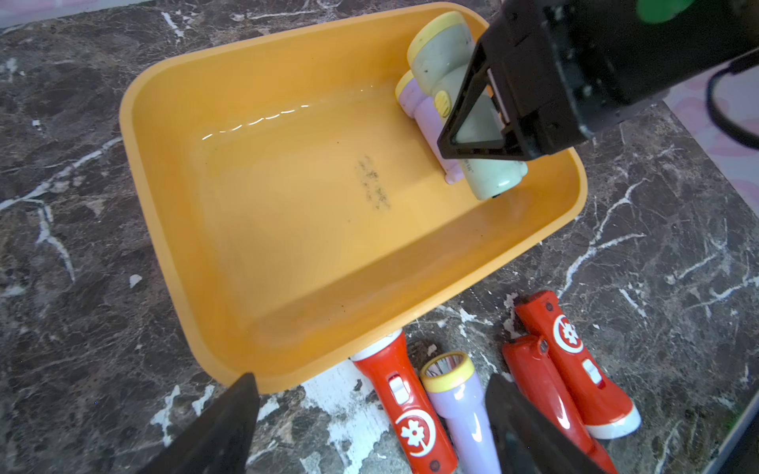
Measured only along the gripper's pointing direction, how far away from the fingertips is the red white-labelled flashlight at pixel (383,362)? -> about 0.076 m
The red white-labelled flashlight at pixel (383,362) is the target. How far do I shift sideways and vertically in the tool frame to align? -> right: 0.008 m / down: 0.083 m
